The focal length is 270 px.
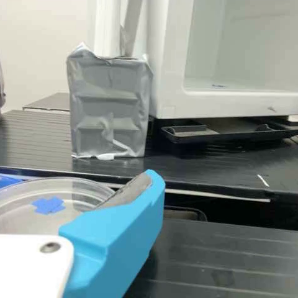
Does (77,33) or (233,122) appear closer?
(233,122)

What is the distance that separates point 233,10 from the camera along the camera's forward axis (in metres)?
0.629

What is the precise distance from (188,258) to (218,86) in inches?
13.58

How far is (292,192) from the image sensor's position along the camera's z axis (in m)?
0.270

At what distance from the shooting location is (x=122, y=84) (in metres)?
0.298

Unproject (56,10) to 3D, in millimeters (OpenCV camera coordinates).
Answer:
(-372, -558, 1082)

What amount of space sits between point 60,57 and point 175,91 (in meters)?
0.959

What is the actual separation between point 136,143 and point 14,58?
1060 millimetres

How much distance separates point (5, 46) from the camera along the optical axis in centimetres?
112.7

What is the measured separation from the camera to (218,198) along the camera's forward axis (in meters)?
0.276

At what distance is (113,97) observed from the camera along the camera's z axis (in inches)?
11.86

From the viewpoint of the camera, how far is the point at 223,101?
385 millimetres

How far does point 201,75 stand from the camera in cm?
67.5

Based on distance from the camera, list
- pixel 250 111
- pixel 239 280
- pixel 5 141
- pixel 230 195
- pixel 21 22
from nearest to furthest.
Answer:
pixel 239 280 → pixel 230 195 → pixel 5 141 → pixel 250 111 → pixel 21 22

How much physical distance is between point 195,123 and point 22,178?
9.51 inches

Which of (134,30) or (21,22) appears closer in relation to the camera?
(134,30)

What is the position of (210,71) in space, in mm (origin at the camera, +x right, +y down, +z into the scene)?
(151, -192, 679)
